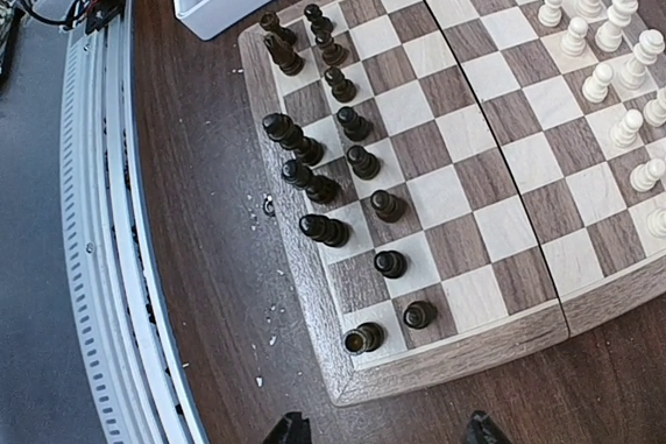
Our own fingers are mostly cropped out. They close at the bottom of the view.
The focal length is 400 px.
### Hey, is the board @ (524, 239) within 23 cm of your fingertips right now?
yes

